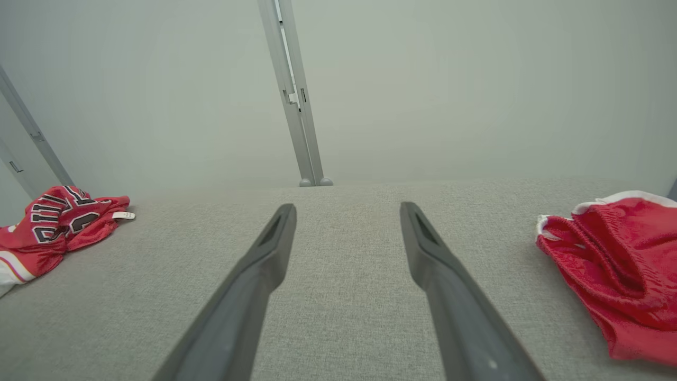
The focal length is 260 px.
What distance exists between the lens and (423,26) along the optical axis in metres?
0.569

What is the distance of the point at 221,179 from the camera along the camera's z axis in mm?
871

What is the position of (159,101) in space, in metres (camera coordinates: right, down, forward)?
(-0.541, -0.267, 0.772)

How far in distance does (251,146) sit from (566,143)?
2.742ft

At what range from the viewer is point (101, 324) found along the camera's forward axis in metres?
0.262

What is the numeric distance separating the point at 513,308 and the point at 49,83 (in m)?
1.331

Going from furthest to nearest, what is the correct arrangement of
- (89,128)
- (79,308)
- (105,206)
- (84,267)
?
(89,128) > (105,206) > (84,267) > (79,308)

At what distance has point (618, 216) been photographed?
0.215m

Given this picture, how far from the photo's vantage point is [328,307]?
24.1cm

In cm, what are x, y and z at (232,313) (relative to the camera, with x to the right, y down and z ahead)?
(-2.6, 3.0, 6.4)

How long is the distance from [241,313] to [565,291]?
0.277 m

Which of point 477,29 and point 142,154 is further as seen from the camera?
point 142,154

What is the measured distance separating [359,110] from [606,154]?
61.5 cm

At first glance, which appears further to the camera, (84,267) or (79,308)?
(84,267)

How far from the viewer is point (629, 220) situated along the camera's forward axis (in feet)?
0.736

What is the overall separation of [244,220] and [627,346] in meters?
0.411

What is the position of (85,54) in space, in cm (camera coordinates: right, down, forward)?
(-75.8, -40.4, 73.9)

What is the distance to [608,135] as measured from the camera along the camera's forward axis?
1.955 feet

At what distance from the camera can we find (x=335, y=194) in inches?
17.39

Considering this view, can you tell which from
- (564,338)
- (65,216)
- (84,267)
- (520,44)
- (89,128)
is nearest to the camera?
(564,338)

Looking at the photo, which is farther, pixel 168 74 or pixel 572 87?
pixel 168 74

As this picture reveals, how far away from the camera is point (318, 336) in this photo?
0.719 ft
